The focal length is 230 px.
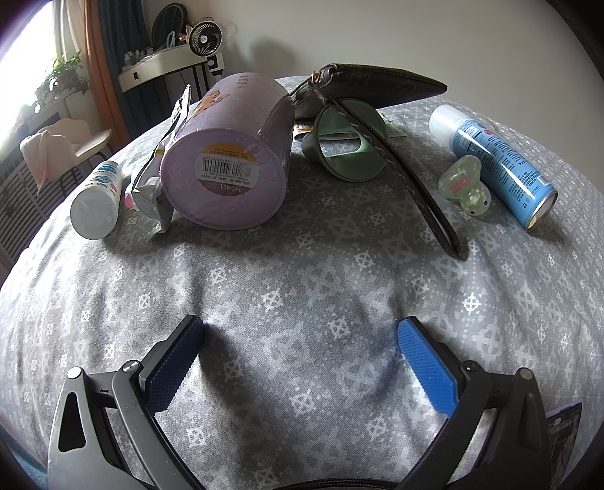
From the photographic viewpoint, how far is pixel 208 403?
10.2 cm

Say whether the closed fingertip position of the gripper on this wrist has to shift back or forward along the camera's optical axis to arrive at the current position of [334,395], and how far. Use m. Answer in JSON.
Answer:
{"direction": "back", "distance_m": 0.027}

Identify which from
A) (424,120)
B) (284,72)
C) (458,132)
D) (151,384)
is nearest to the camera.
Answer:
(151,384)

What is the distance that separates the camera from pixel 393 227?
16.4 cm

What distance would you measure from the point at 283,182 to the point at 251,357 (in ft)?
0.34

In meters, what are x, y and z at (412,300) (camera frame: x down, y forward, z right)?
(0.028, 0.131, 0.067)

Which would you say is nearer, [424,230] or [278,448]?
[278,448]

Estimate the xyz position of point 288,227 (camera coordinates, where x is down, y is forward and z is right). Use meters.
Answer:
(-0.021, 0.170, -0.011)

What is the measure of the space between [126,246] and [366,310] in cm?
21.1

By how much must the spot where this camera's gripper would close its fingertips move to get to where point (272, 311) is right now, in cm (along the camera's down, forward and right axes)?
(-0.2, 0.3, -1.8)

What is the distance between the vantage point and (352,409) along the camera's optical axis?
99 mm

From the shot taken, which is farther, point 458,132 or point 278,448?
point 458,132

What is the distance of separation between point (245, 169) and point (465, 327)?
165 millimetres

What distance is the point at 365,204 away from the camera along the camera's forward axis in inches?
7.07

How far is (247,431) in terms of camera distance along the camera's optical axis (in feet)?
0.31

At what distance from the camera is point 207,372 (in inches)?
4.45

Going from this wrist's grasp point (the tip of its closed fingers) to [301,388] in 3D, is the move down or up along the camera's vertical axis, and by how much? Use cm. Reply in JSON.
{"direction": "down", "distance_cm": 3.5}

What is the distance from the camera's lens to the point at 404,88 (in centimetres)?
15.1

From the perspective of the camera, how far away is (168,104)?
1386 mm

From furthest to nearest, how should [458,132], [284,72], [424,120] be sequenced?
[284,72], [424,120], [458,132]

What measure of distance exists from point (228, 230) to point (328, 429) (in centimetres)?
14.8

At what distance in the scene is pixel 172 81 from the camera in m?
1.24

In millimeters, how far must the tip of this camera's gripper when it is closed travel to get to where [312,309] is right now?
6

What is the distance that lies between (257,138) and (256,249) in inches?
3.03

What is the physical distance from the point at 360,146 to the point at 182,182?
0.586ft

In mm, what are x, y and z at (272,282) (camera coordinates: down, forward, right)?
(17, 143, -19)

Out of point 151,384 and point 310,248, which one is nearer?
point 151,384
